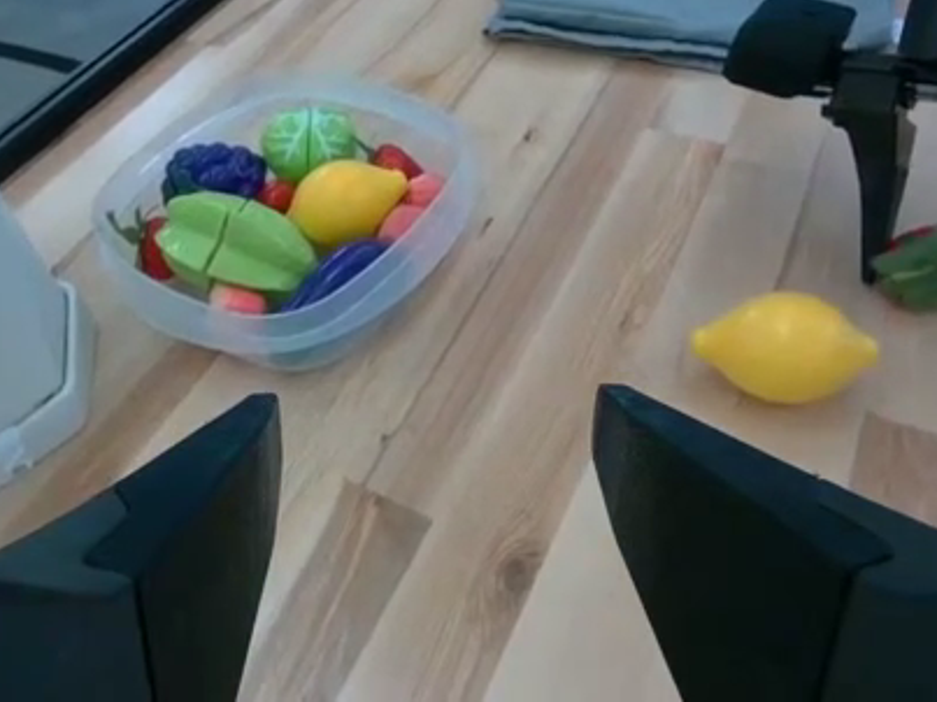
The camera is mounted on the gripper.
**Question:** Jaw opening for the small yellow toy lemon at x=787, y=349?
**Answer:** Side to side, the width of the small yellow toy lemon at x=787, y=349 is about 47 mm.

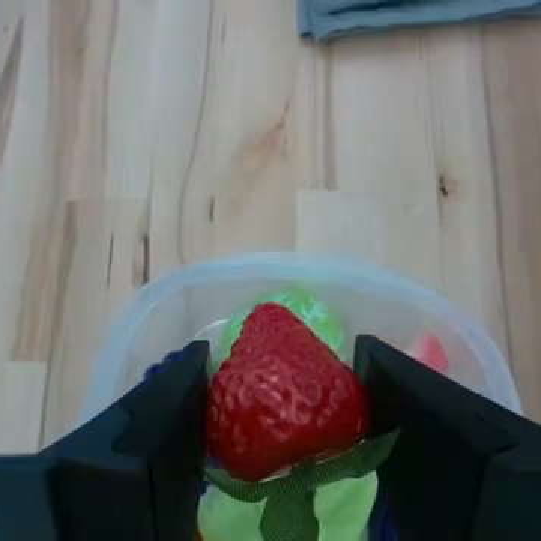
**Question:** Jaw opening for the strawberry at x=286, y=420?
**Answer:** Side to side, the width of the strawberry at x=286, y=420 is about 29 mm.

